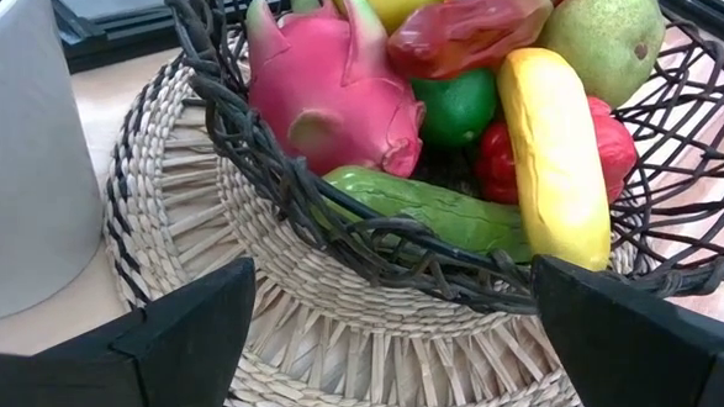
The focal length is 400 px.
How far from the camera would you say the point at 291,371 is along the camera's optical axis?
19.9cm

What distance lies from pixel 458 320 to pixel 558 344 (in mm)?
138

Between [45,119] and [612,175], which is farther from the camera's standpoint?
[612,175]

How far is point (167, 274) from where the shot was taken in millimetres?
208

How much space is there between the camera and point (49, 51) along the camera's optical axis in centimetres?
13.6

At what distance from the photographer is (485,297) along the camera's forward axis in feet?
0.568

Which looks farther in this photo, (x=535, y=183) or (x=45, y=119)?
(x=535, y=183)

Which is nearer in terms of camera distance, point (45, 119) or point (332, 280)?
point (45, 119)

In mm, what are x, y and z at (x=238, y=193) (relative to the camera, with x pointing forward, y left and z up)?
(247, 77, 7)

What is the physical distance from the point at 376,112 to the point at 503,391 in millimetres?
159

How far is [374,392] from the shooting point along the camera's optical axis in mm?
198

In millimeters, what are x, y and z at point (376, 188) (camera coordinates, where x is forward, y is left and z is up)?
(163, -6, 6)

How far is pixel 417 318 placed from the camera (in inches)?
8.86

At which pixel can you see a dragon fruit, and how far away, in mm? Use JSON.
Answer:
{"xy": [327, 90], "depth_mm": 181}

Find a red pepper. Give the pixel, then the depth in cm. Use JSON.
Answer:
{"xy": [470, 28], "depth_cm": 19.5}

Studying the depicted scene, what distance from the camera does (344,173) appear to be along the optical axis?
0.166m

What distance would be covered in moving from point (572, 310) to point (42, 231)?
202 mm

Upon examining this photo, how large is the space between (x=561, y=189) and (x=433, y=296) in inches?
3.51

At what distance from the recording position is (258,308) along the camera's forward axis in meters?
0.212
